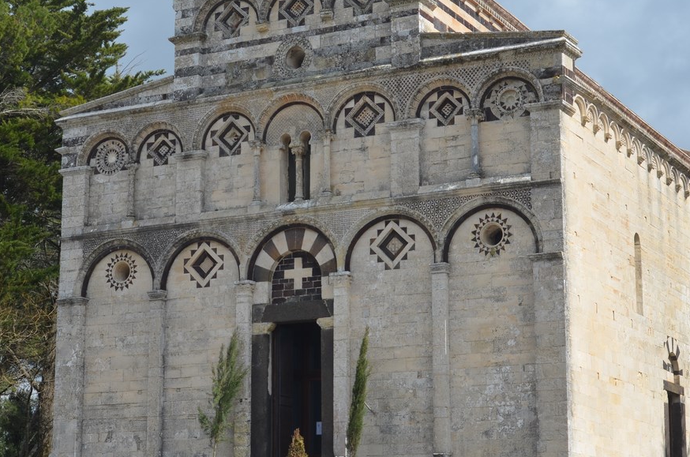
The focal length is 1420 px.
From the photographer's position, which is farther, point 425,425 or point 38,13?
point 38,13

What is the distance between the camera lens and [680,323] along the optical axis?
28537 mm

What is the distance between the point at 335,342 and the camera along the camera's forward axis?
82.9 feet

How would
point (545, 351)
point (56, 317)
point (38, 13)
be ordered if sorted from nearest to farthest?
point (545, 351) < point (56, 317) < point (38, 13)

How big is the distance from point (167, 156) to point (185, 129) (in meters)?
0.68

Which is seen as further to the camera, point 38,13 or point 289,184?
point 38,13

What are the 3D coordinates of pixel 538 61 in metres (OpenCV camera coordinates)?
(3.37, -2.91, 24.90)

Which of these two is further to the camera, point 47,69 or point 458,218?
point 47,69

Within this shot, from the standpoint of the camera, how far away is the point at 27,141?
34.5 meters

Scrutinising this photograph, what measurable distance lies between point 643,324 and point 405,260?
492 cm

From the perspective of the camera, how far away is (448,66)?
25.5 meters

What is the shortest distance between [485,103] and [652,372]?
6.12 meters

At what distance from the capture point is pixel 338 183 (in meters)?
26.0

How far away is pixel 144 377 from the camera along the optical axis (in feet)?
87.9

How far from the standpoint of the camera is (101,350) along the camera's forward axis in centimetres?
2735

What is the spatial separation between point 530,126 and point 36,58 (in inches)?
655

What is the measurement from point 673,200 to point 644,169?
61.9 inches

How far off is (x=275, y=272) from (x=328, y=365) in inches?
84.1

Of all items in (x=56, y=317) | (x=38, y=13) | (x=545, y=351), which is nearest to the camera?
(x=545, y=351)

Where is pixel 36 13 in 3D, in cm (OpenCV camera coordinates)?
(-804, -560, 3670)

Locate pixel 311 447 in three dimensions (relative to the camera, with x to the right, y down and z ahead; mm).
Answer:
(-622, 4063, 26289)

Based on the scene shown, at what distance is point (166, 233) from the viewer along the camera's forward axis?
2727 cm

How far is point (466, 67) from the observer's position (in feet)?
83.2
